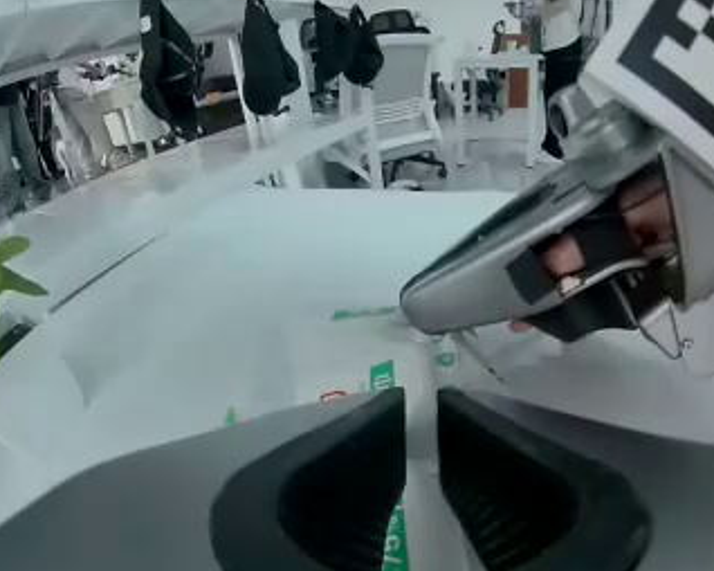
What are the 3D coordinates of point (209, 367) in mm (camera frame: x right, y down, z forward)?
(-98, 56, 224)

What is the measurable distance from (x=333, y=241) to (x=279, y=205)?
14.2 cm

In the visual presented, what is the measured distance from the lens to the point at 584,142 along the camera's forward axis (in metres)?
0.106

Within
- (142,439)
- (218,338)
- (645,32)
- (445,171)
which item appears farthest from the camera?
(445,171)

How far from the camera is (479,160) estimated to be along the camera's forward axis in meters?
2.347

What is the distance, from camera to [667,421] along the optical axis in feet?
0.427

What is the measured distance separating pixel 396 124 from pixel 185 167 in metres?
0.962

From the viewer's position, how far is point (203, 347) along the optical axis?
0.789ft

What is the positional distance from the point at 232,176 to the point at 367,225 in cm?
48.3

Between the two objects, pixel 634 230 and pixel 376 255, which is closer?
pixel 634 230

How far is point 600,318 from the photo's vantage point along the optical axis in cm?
15.3

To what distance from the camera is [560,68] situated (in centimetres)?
165.0

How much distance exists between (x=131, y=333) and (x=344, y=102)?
129.7 centimetres

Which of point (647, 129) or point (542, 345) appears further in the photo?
point (542, 345)

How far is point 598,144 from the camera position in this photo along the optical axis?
0.095 metres

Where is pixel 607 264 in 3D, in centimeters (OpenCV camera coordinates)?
(9.2, -0.5, 10.5)

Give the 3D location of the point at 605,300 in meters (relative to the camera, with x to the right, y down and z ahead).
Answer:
(0.125, 0.011, 0.146)

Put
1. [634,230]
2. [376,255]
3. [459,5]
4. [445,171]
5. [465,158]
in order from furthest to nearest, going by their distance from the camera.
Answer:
[459,5]
[465,158]
[445,171]
[376,255]
[634,230]

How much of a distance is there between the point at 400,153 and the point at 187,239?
1272 mm

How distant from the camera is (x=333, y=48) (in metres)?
0.792

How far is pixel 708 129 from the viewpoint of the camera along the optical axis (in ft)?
0.188

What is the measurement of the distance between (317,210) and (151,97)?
34.2 centimetres

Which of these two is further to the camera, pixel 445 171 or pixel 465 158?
pixel 465 158
